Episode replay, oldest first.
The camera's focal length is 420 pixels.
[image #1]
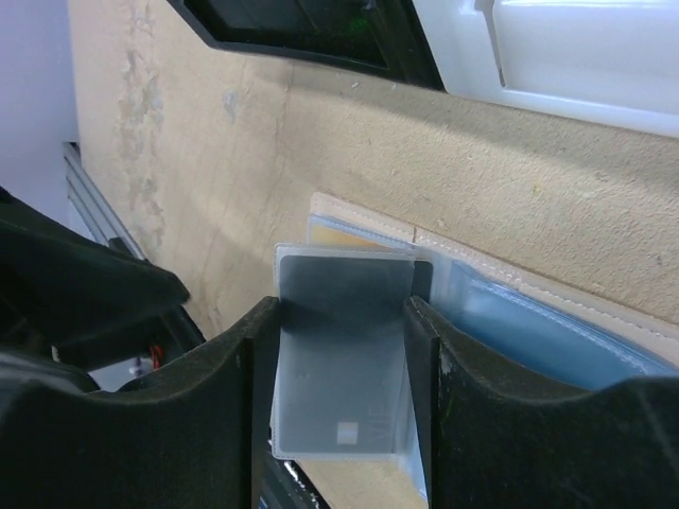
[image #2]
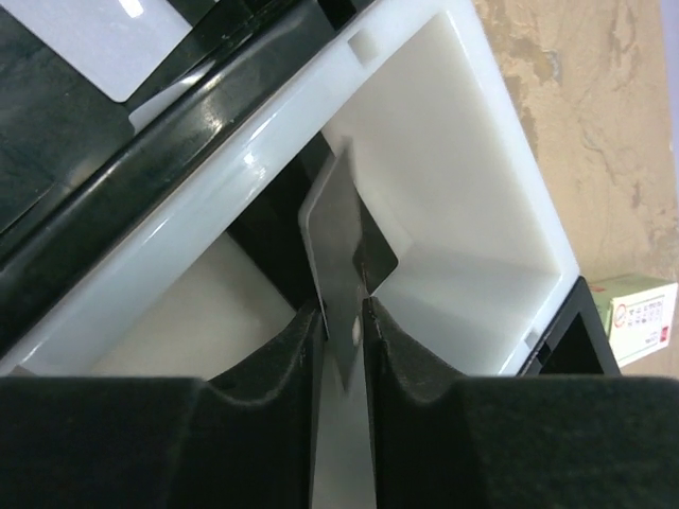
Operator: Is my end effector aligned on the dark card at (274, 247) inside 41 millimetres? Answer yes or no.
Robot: yes
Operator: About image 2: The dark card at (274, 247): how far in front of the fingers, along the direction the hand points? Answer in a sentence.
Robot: The dark card at (274, 247) is 26 millimetres ahead.
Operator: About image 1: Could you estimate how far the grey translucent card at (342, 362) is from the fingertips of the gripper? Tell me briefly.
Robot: About 23 millimetres.
